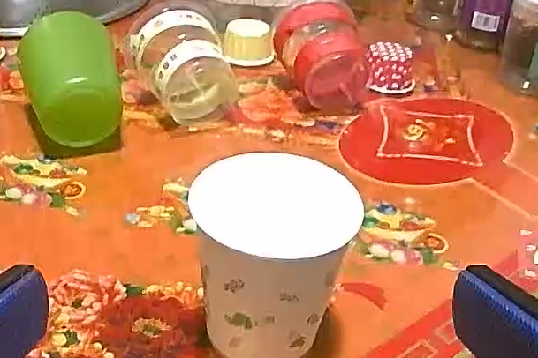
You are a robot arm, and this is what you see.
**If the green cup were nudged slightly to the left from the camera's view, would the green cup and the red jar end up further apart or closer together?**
further apart

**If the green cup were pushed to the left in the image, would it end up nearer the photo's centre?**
no

